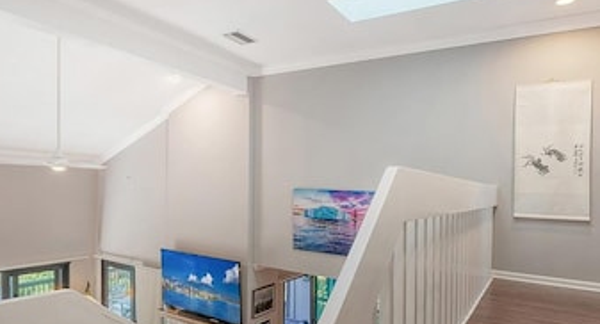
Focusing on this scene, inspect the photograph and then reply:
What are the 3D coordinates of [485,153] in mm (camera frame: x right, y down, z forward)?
(1743, -51, 4089)

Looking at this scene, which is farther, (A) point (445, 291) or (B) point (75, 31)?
(B) point (75, 31)

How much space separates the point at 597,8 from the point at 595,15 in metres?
0.08

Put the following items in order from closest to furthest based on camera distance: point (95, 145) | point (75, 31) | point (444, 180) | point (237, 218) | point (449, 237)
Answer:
point (444, 180)
point (449, 237)
point (75, 31)
point (237, 218)
point (95, 145)

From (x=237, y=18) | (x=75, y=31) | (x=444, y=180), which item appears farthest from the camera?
(x=237, y=18)

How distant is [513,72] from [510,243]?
158 centimetres

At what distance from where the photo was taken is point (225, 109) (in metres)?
5.78

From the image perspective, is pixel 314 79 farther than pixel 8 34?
Yes

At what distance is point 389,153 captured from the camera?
459 cm

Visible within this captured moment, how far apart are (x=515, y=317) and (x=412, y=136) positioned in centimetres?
221

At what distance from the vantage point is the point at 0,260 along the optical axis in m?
6.01

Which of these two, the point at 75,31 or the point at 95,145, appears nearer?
the point at 75,31

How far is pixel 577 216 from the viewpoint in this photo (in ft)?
12.1

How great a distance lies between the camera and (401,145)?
4.53m

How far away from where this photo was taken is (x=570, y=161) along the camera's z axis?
3.76m

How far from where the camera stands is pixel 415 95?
4.49m

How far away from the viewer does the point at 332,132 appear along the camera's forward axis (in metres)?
4.97

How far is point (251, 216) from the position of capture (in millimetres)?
5456

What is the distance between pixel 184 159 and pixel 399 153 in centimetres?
326

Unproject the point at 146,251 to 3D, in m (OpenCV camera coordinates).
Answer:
(-2.58, 1.52, 6.58)

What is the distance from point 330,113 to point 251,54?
1.16 meters

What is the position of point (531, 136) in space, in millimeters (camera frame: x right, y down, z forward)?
(2058, -206, 3905)

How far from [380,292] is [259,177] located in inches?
175
